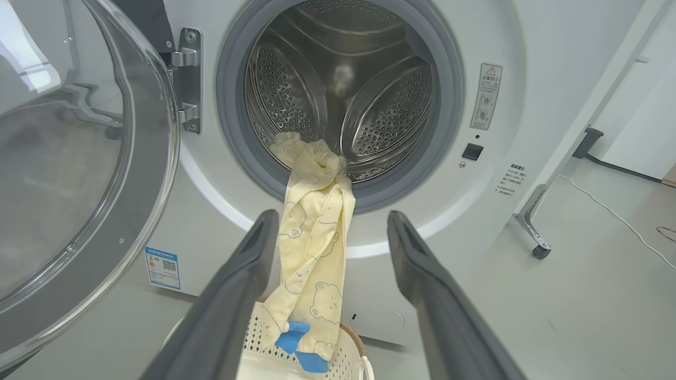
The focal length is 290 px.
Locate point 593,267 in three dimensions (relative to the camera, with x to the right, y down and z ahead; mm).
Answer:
(1042, 317, 1163)

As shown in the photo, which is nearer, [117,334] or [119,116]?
[119,116]

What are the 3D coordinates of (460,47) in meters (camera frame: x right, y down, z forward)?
(0.149, -0.173, 0.339)

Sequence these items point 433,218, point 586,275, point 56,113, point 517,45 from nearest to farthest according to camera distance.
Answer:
point 56,113, point 517,45, point 433,218, point 586,275

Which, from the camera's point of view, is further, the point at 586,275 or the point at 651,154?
the point at 651,154

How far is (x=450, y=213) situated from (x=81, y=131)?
47.5cm

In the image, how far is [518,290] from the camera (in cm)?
94.9

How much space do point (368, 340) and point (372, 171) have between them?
15.77 inches

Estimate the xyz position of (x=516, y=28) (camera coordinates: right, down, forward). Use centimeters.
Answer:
(20.3, -18.4, 31.4)

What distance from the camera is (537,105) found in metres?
0.352

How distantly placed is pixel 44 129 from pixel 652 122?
368.2cm

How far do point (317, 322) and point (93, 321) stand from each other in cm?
44.3

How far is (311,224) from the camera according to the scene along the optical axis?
0.481 metres

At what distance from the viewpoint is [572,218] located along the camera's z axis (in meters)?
1.509

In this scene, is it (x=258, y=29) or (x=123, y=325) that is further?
(x=123, y=325)

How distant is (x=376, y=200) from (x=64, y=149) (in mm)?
388

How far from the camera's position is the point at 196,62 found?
361 millimetres

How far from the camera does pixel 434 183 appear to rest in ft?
1.461

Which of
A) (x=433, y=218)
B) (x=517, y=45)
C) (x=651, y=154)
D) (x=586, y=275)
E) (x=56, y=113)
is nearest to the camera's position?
(x=56, y=113)

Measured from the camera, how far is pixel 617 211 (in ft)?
5.720

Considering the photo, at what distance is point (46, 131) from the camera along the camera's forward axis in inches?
8.93

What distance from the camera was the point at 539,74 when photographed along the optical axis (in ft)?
1.089

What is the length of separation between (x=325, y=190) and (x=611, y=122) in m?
3.211
